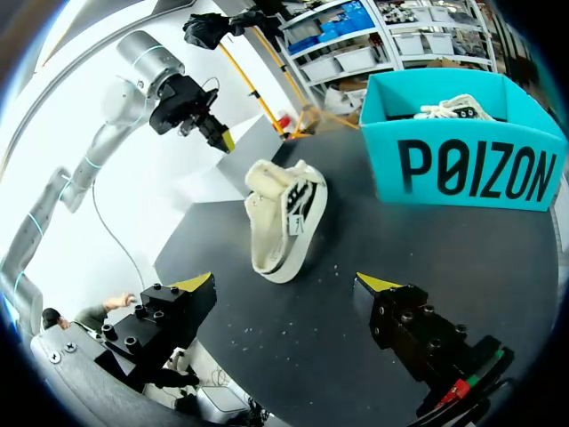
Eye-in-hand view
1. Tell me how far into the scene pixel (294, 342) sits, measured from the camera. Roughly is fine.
23 centimetres.
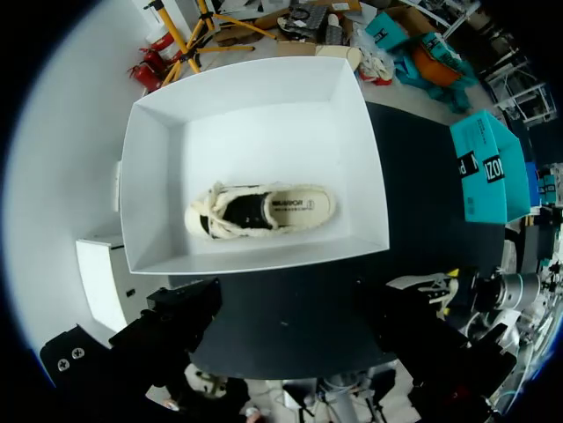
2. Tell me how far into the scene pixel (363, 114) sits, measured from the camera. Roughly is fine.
21 centimetres.
